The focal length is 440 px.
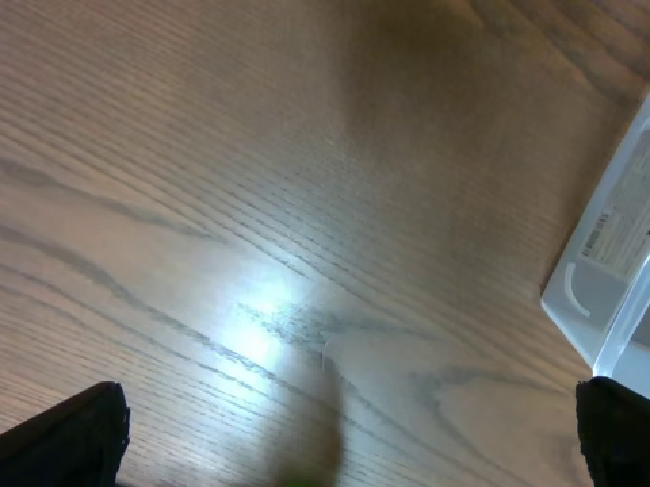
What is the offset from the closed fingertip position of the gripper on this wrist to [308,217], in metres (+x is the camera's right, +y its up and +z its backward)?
(-0.018, 0.050, -0.183)

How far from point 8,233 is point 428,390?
29.0 cm

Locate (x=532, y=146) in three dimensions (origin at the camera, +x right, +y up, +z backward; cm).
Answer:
(12.7, 5.9, -25.8)

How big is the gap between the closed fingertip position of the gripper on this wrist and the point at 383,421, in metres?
0.232

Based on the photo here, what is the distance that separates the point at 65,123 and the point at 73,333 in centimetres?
13.5

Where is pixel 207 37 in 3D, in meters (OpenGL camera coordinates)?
(-0.067, 0.119, -0.259)

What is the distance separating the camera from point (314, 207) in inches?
10.88

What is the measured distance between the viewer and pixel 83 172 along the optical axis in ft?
0.925

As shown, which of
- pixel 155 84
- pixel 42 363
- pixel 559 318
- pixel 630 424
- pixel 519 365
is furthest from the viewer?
pixel 42 363

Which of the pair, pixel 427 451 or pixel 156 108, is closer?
pixel 156 108

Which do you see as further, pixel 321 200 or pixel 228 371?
pixel 228 371

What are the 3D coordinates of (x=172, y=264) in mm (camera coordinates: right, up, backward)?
(-96, -13, -291)

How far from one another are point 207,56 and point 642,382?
1.167 feet

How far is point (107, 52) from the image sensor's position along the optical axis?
265 millimetres

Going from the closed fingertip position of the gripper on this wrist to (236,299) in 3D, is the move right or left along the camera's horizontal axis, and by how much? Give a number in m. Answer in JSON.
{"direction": "left", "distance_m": 0.065}

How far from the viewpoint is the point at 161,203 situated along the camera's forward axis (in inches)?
11.13

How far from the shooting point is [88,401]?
8.7 centimetres

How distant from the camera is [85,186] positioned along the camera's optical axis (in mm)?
284

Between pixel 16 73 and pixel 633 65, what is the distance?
36.3 cm

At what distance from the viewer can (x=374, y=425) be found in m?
0.307

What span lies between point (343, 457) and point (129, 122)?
264 mm

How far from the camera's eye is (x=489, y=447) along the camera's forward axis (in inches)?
11.98

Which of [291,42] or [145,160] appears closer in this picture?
[291,42]

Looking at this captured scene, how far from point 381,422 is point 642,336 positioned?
0.189 m

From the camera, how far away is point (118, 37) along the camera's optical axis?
26.3 centimetres

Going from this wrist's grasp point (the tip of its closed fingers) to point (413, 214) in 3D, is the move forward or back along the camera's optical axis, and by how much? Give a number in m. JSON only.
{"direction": "forward", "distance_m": 0.178}

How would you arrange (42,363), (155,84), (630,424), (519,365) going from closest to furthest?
(630,424) < (155,84) < (519,365) < (42,363)
